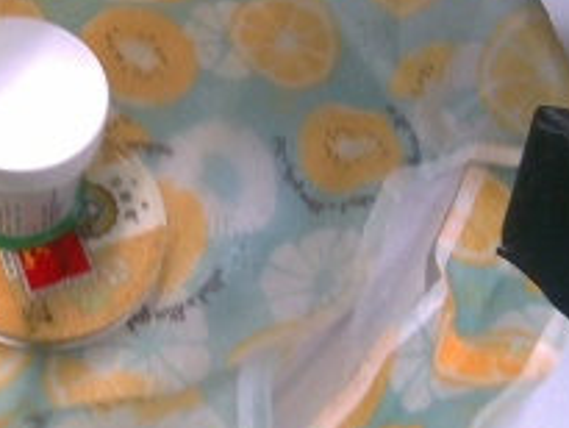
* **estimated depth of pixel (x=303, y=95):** 251 mm
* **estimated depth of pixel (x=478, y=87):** 249 mm
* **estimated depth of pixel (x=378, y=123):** 258 mm
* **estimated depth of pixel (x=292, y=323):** 212 mm
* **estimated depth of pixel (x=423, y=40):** 251 mm
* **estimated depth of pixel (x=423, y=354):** 226 mm
